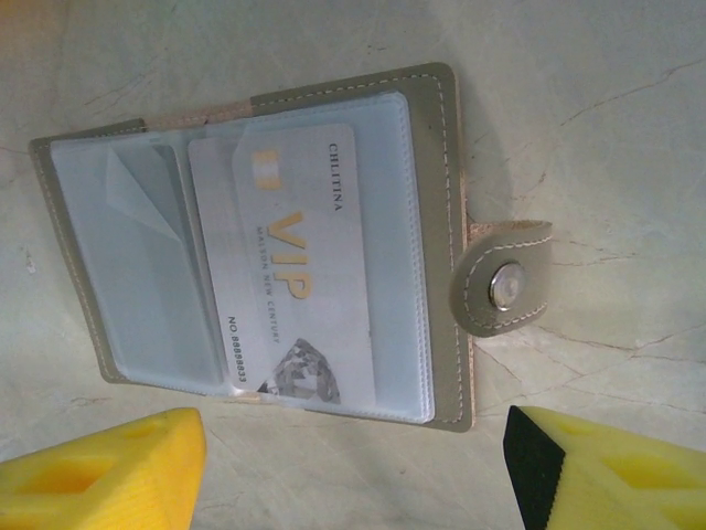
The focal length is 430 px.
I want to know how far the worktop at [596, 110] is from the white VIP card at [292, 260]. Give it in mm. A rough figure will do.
86 mm.

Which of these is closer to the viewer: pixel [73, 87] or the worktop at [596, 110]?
The worktop at [596, 110].

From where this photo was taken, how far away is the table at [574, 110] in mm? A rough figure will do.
100 mm.

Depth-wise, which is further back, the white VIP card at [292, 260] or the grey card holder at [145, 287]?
The grey card holder.

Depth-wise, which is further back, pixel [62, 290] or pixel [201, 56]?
Pixel [62, 290].

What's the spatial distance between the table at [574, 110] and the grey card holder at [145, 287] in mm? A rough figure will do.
146 mm.

